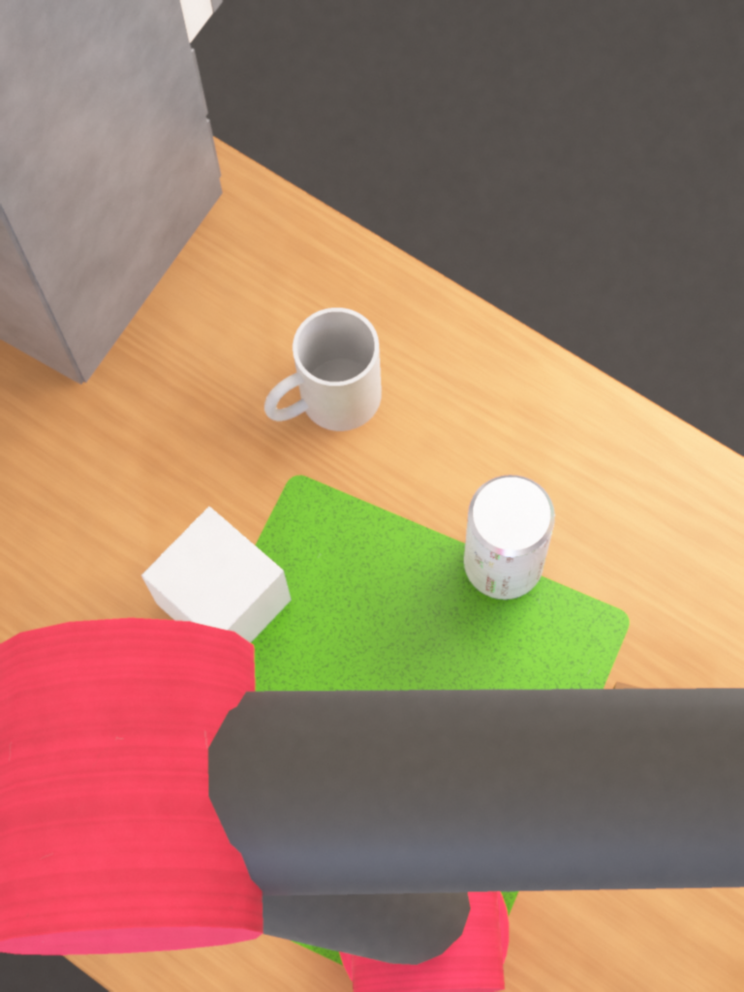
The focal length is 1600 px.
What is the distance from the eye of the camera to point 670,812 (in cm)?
57.3

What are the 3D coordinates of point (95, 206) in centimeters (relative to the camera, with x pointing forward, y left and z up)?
(124.2, 21.5, 22.5)

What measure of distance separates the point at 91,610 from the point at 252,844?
786 mm

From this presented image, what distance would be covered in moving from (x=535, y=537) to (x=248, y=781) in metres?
0.669

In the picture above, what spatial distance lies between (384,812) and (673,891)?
2.404 ft

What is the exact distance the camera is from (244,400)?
138.5 centimetres

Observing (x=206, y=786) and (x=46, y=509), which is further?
(x=46, y=509)

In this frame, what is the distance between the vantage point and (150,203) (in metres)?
1.330

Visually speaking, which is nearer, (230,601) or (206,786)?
(206,786)

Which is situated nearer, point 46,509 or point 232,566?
point 232,566

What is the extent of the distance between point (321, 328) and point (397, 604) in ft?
0.778

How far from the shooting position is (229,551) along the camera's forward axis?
4.106 feet

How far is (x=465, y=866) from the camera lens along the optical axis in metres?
0.574

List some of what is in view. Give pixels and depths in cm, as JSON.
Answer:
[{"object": "can", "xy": [508, 536], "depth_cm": 120.7}]

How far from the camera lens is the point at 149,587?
4.165 ft

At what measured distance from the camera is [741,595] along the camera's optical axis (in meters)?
1.313

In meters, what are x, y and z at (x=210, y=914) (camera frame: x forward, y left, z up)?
(0.545, 0.055, -0.143)

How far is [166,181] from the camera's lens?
1.335 metres
